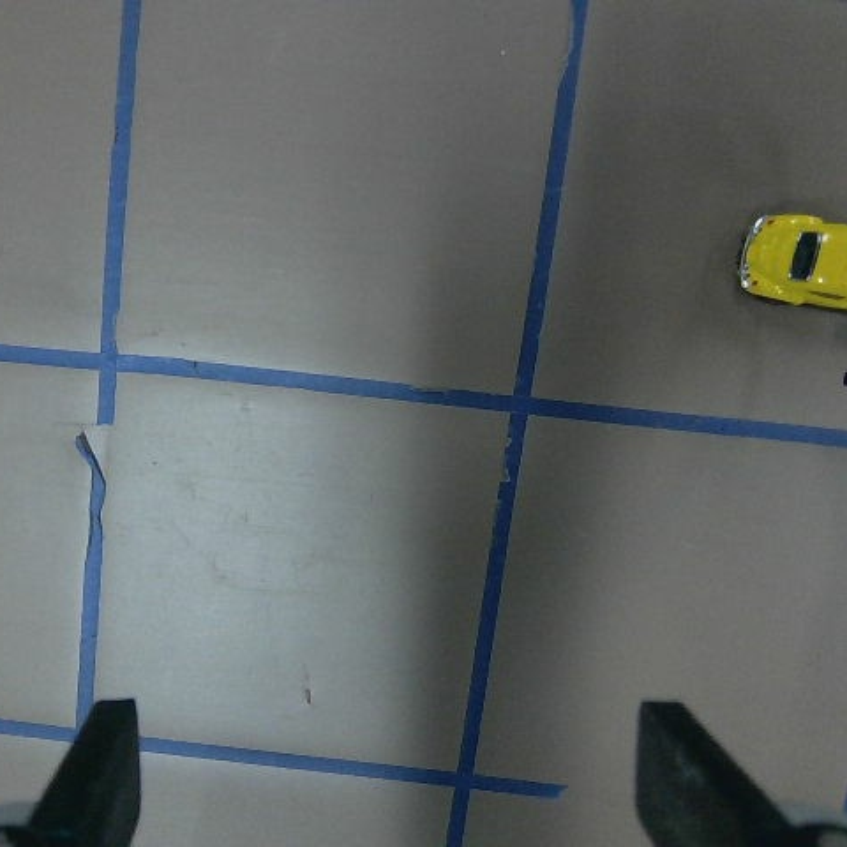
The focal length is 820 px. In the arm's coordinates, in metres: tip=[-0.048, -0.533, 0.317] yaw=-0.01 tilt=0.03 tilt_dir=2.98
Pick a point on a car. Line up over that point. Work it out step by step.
Car: at (802, 260)
Spot straight below the gripper: (359, 463)
Error right in the image: about 0.233 m
Error up in the image: about 0.109 m
Image right, in the arm's axes = (cos(yaw), sin(yaw)) = (cos(-0.01), sin(-0.01)) = (1.000, -0.010)
Image up, in the arm's axes = (-sin(yaw), cos(yaw)) = (0.010, 1.000)
Move = error right * image right + error up * image up = 0.233 * (1.000, -0.010) + 0.109 * (0.010, 1.000) = (0.234, 0.107) m
New position = tip + move = (-0.048, -0.533) + (0.234, 0.107) = (0.186, -0.426) m
Distance to move = sqrt(0.234^2 + 0.107^2) = 0.257 m
Lined up already (within 0.02 m)? 0.257 >= 0.02, so no
